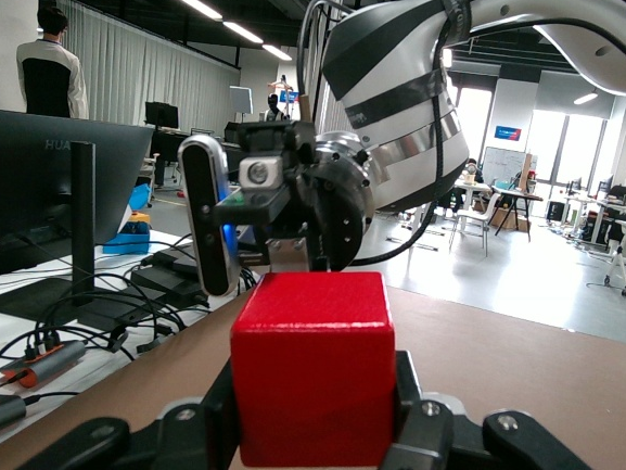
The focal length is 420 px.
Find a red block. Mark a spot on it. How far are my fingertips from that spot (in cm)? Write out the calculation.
Where the fingertips would meet: at (321, 373), depth ≈ 16.4 cm
Red block: at (314, 333), depth ≈ 12.3 cm
Forward = object depth - fingertip depth = 12.3 - 16.4 = -4.1 cm
Right of the fingertips ≈ 0.1 cm
Down from the fingertips ≈ -2.7 cm
Distance = sqrt(forward^2 + right^2 + down^2) = sqrt((-4.1)^2 + 0.1^2 + (-2.7)^2) = 4.9 cm
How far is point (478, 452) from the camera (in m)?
0.10
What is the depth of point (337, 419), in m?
0.13
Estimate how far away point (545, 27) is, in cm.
35.0
